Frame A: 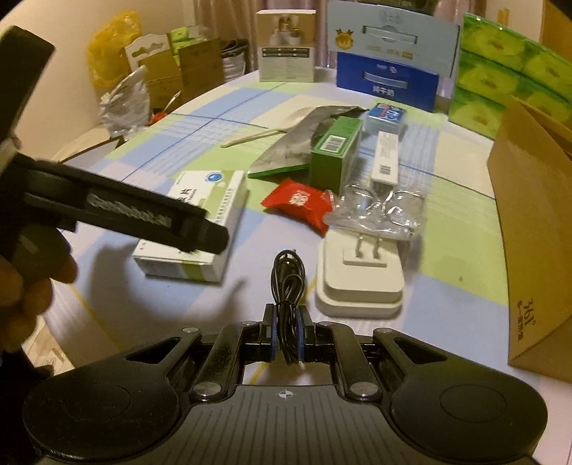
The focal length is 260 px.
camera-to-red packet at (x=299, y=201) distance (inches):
9.2
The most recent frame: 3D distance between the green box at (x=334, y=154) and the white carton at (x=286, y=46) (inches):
17.5
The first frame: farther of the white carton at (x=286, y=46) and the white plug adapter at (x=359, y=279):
white carton
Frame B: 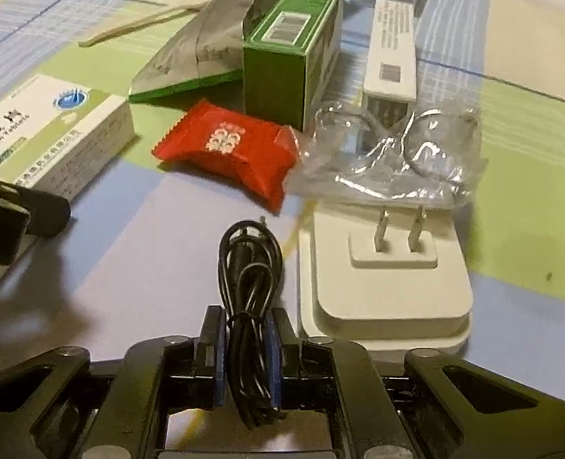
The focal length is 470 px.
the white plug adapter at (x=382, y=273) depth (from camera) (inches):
6.3
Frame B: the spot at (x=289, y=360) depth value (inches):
4.0
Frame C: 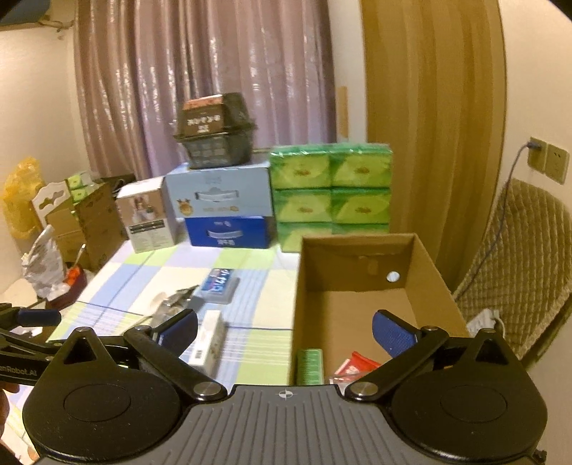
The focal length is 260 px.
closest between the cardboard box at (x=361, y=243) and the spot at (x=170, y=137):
cardboard box at (x=361, y=243)
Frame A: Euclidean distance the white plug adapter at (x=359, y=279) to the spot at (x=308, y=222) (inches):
3.6
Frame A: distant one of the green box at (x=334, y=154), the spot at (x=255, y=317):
green box at (x=334, y=154)
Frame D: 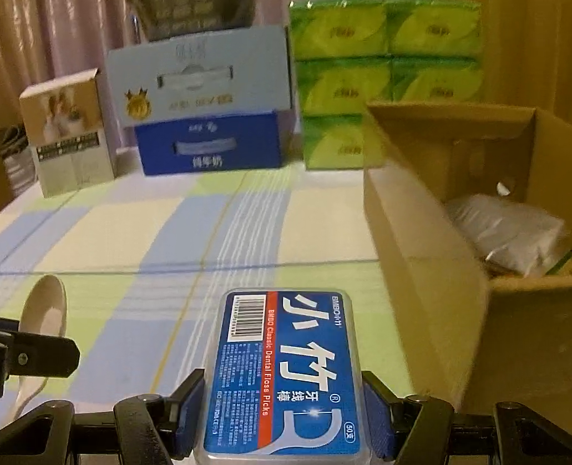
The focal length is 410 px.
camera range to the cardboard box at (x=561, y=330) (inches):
5.2
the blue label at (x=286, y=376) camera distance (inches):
4.5
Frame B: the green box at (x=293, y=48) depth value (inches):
8.1
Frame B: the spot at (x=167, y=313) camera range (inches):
7.0
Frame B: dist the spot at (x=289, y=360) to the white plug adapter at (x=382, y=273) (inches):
2.7
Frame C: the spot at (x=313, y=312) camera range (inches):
18.9
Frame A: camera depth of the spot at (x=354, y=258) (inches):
6.9
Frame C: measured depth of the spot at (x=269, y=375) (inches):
14.9
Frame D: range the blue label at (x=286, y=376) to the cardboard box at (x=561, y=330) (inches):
4.3
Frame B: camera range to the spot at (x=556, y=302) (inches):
7.4
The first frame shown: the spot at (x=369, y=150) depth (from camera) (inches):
13.2
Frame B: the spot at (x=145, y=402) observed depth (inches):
2.8
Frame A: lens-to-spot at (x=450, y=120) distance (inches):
16.6
